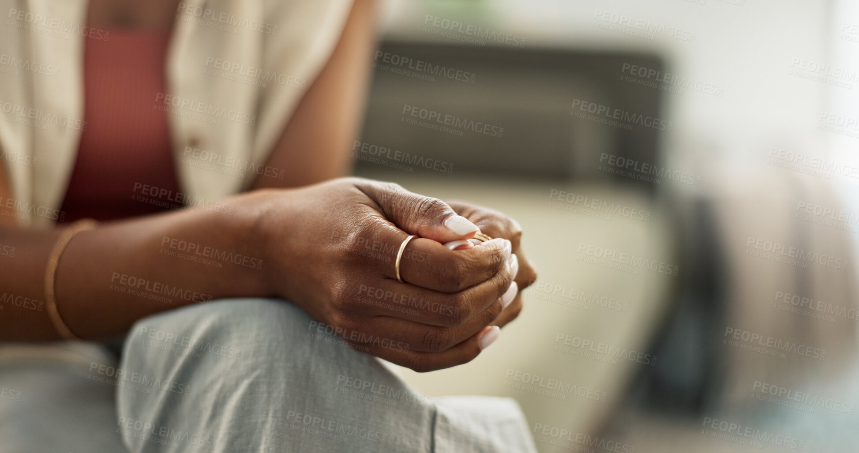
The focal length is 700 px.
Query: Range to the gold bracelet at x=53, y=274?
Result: Roughly 39.6 cm.
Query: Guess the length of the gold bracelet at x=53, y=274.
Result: Roughly 6.3 cm.
